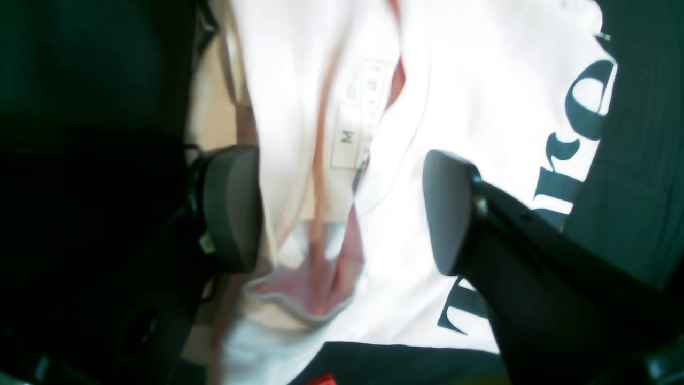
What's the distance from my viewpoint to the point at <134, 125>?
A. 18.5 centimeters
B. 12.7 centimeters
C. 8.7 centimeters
B. 12.7 centimeters
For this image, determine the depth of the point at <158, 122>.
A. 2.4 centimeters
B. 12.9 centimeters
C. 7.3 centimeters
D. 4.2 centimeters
B. 12.9 centimeters
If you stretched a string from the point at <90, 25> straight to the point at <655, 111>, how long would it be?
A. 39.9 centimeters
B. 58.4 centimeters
A. 39.9 centimeters
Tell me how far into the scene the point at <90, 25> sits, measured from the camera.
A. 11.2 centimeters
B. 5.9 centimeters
A. 11.2 centimeters
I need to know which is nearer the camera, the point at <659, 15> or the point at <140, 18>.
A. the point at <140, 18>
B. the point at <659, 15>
A. the point at <140, 18>
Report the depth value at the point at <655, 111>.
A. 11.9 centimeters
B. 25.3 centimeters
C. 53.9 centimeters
B. 25.3 centimeters
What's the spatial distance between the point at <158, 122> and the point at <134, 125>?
1.0 centimeters
